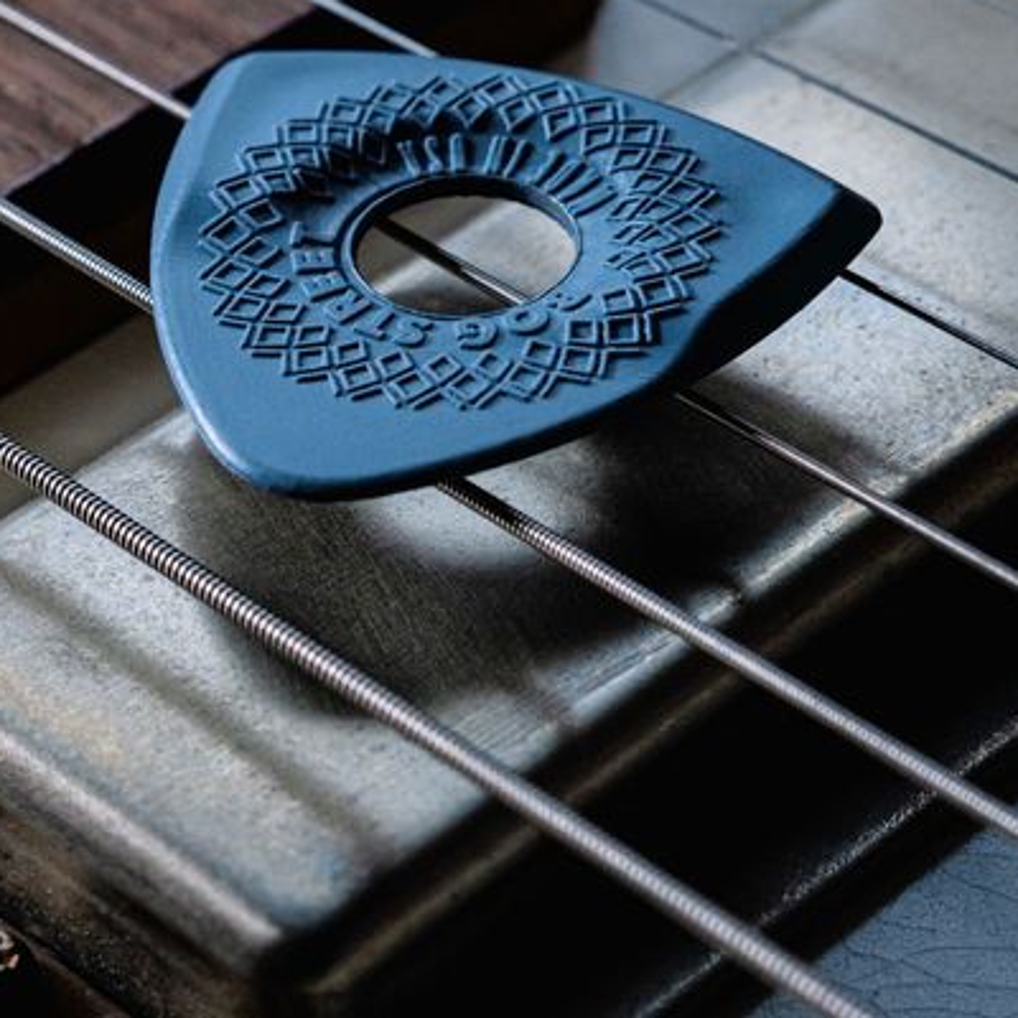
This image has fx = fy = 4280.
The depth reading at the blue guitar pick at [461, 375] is 161 mm.
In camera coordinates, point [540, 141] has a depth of 172 mm.
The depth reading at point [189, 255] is 167 mm.
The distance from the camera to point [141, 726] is 159 mm.
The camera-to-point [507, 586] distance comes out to 162 mm.
